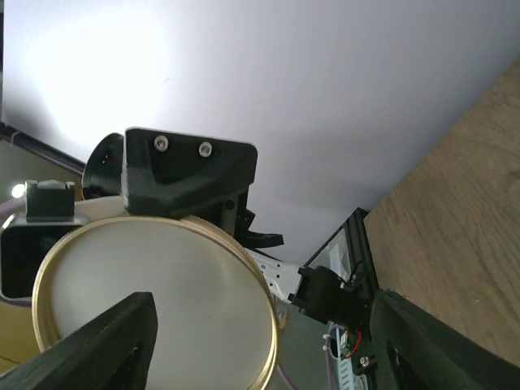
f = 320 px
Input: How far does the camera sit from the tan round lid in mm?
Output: 109
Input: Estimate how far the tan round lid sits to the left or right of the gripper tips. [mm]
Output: 63 left
